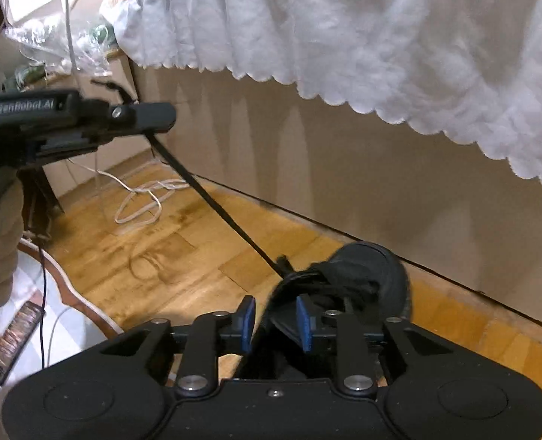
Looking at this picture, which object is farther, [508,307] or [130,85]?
[130,85]

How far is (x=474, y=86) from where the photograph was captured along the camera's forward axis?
0.180 meters

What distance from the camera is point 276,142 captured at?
0.426m

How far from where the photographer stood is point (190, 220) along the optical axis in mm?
515

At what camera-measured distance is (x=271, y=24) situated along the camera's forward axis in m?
0.300

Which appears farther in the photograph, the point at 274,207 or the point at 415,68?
the point at 274,207

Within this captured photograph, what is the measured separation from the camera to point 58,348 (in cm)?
28.6

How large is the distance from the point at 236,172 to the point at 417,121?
0.377m

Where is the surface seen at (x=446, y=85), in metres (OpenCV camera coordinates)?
(0.157, -0.125, 0.194)

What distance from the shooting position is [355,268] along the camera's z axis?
25.1 cm

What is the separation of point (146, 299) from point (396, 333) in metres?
0.363

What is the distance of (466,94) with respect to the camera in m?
0.189

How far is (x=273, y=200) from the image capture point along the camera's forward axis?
1.644ft

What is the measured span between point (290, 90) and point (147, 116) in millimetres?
253

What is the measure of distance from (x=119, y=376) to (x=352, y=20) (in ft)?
1.058

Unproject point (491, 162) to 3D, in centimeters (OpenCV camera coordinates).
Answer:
(21.7, -6.2, 20.9)

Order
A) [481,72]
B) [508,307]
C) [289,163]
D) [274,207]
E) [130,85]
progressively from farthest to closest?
[130,85]
[274,207]
[289,163]
[508,307]
[481,72]
